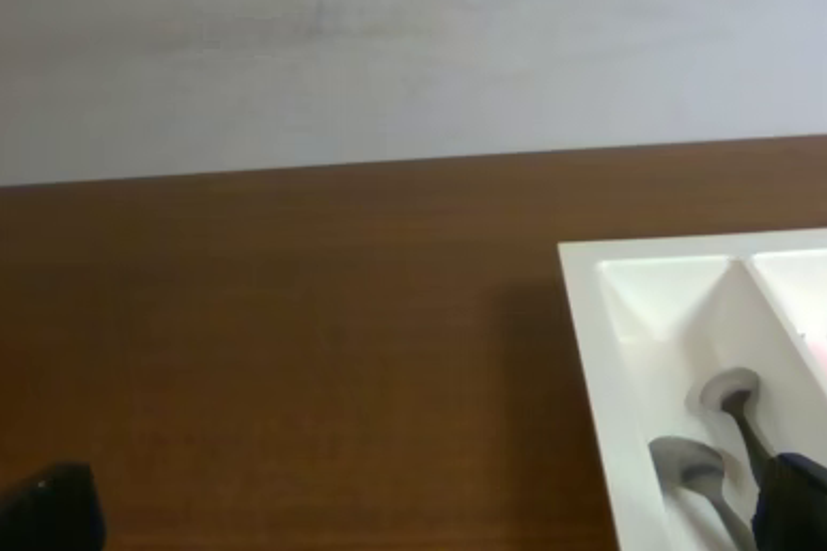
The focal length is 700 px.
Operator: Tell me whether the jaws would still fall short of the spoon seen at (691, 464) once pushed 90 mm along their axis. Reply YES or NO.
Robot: YES
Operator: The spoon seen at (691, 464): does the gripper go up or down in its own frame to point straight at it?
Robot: Go down.
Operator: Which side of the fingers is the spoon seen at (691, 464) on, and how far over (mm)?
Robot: About 109 mm to the right, I think.
